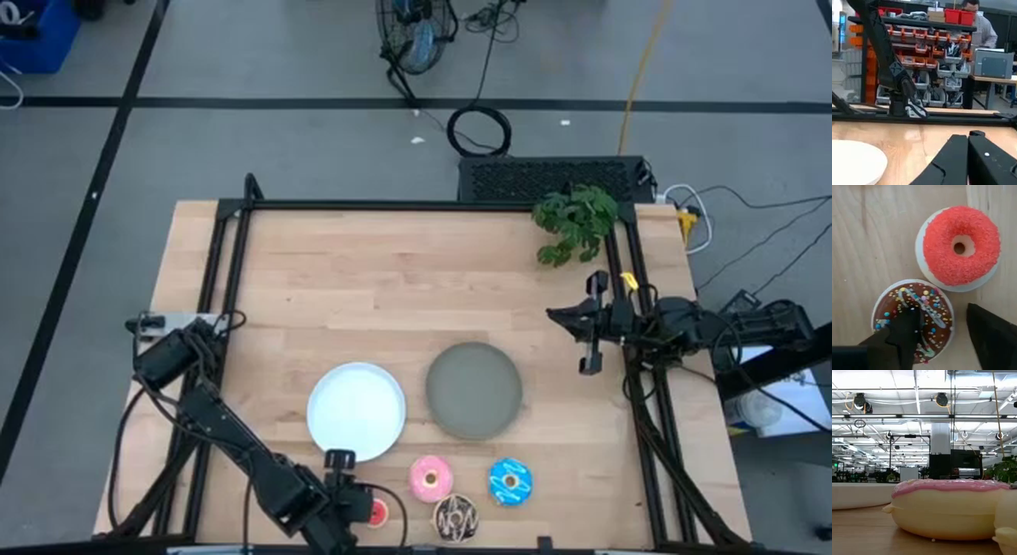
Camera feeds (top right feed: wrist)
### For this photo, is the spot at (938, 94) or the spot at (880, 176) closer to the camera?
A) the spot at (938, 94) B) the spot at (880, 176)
B

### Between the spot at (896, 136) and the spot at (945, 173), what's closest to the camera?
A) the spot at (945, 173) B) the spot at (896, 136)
A

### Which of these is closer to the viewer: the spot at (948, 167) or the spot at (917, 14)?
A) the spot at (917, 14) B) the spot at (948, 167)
B

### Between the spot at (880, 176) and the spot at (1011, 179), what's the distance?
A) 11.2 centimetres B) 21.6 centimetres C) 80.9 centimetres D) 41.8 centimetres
D

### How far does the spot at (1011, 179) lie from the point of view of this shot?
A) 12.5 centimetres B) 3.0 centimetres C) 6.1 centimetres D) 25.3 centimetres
C

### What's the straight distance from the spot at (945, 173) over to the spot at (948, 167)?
0.3 centimetres.

